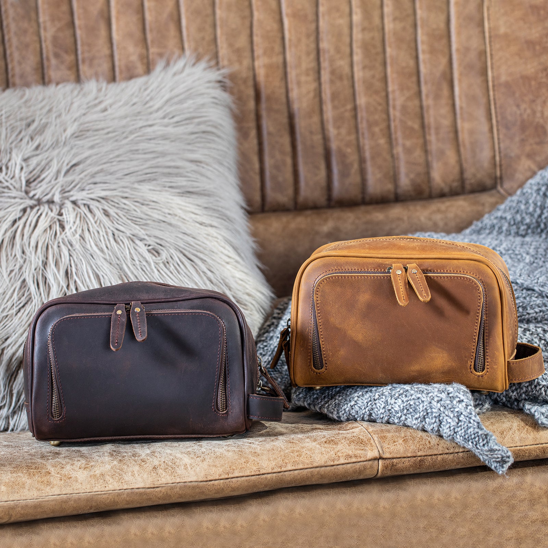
The physical length of the dark brown leather wash bag near [142, 367] comes to roughly 26.2 centimeters.
In the real world, the longest dimension of the leather toiletry bag near [407, 317] is about 28.5 centimeters.
The object referred to as the front zippered pocket near [127, 353] is roughly 19.1 centimeters long.
The camera sees the leather toiletry bag near [407, 317] at a depth of 90.1 centimeters.
